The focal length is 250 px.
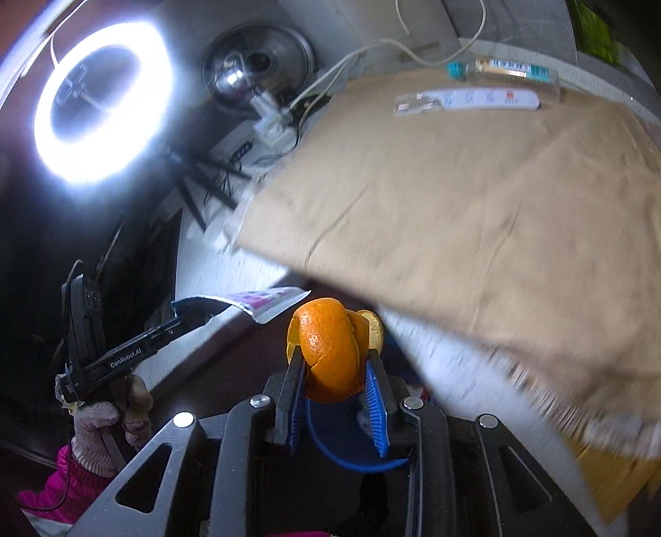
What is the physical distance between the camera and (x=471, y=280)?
0.490 feet

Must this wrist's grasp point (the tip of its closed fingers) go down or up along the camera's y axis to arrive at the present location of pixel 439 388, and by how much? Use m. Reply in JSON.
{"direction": "down", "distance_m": 0.033}

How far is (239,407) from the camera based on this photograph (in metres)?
0.07

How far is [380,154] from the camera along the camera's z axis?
27.1 cm

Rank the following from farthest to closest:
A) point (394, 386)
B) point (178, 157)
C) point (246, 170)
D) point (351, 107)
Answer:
1. point (246, 170)
2. point (351, 107)
3. point (178, 157)
4. point (394, 386)

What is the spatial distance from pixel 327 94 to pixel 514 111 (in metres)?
0.40

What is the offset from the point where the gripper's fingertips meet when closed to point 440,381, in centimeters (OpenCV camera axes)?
(7.3, 2.9, 2.6)

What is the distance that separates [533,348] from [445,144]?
232 millimetres

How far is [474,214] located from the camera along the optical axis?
0.576 feet

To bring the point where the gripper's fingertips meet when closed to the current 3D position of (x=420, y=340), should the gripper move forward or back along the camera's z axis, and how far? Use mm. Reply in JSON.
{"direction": "forward", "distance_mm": 45}

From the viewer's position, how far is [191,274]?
38.6cm

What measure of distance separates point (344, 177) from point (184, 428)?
0.29 meters

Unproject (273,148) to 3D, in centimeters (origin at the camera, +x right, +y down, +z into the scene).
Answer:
(-10.7, -24.9, 40.3)

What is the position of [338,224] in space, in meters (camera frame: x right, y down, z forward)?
(0.005, -0.061, 0.245)

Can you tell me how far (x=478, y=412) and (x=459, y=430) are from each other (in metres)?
0.09

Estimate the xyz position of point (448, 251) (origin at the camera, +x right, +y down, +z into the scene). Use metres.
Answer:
(0.085, -0.026, 0.172)

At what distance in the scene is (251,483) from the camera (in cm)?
4.3

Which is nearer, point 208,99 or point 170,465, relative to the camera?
point 170,465

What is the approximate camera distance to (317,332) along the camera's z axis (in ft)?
0.37

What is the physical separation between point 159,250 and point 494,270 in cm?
64.1

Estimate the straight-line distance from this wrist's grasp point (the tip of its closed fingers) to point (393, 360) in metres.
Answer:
0.07

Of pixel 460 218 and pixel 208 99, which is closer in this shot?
pixel 460 218

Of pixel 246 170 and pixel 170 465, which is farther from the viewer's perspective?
pixel 246 170

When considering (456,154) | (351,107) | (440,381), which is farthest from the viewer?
(351,107)

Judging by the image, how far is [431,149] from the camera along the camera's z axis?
0.782 ft

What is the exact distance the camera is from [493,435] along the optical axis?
0.06m

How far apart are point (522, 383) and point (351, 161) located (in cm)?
29.2
